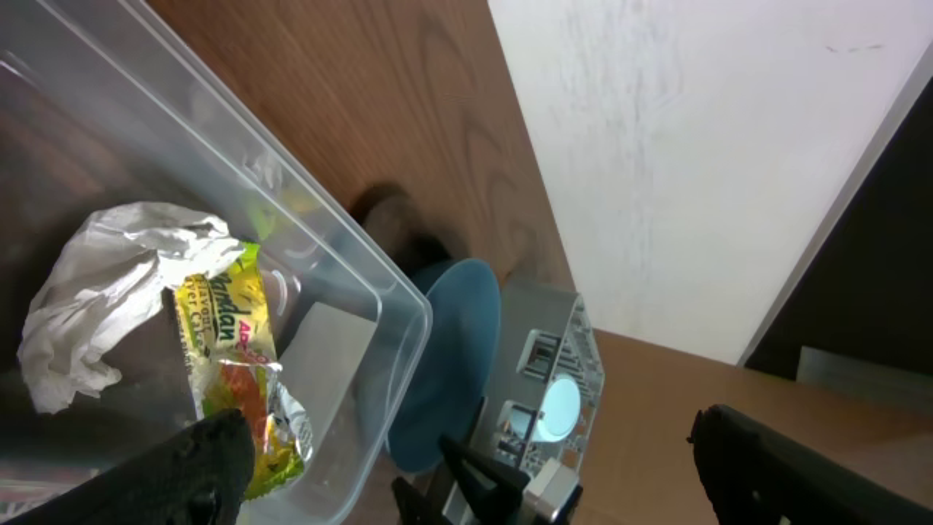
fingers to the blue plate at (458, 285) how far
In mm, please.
~382 mm
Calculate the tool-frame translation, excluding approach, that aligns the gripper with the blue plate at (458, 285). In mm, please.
left by 12 mm, then down by 157 mm
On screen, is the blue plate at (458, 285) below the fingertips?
no
